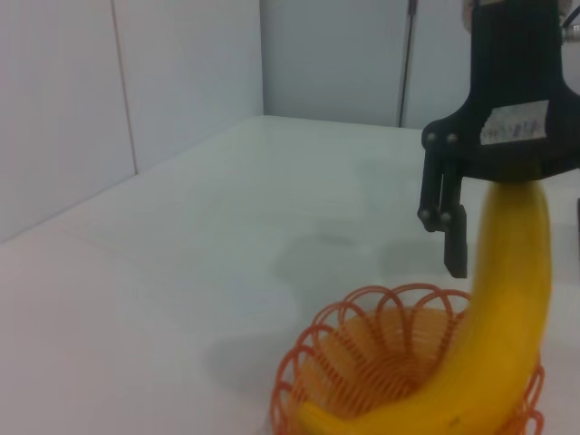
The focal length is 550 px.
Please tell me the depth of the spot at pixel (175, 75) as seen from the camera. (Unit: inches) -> 28.9 in from the camera.
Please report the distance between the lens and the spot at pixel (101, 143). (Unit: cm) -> That's 62.7 cm.
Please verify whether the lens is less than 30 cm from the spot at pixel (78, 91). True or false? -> false
